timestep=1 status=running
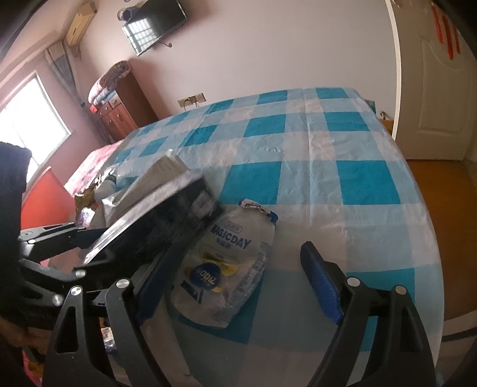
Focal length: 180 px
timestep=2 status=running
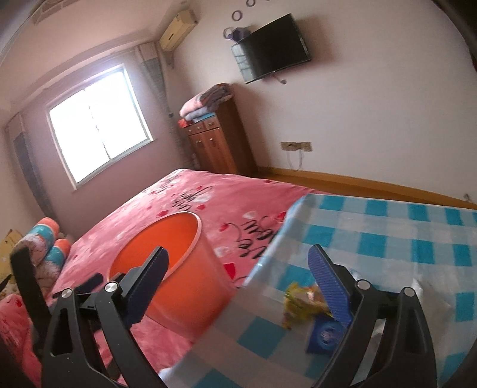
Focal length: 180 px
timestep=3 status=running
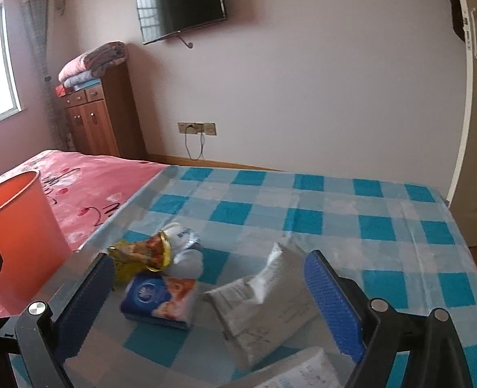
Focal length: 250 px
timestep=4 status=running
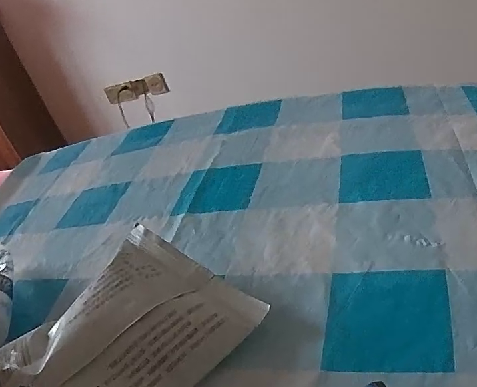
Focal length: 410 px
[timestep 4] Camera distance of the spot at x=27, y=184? 431 millimeters or so.
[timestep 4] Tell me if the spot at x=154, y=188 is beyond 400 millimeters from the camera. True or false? false
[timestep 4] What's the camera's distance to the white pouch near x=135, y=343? Around 162 millimeters.
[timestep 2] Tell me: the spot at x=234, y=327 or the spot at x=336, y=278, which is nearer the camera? The spot at x=336, y=278 is closest.
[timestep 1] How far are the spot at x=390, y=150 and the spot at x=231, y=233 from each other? About 193 millimeters, straight-line.
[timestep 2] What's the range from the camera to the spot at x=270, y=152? About 1962 millimeters from the camera.
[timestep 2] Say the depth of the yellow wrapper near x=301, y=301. The depth is 207 millimeters.
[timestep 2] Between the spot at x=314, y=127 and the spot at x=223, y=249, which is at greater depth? The spot at x=314, y=127 is further away.
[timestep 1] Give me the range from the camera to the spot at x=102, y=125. Its depth is about 2005 millimeters.
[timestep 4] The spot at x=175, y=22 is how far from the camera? Looks like 1469 millimeters.
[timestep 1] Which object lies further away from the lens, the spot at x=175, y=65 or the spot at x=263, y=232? Farther: the spot at x=175, y=65
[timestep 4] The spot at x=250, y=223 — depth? 248 millimeters from the camera.
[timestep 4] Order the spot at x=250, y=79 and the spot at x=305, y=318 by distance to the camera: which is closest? Pretty sure it's the spot at x=305, y=318.
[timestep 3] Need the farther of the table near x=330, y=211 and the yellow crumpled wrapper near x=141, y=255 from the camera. The table is deeper.
